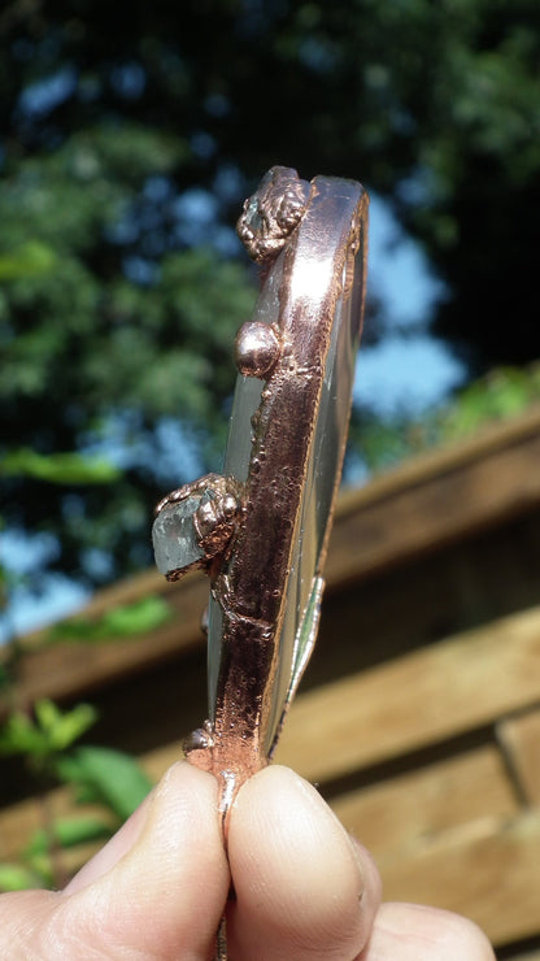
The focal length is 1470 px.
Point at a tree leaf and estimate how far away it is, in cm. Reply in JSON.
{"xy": [107, 778], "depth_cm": 63.1}
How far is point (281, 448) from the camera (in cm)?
39.0
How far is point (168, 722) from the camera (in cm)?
92.3
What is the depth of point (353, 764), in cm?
86.5
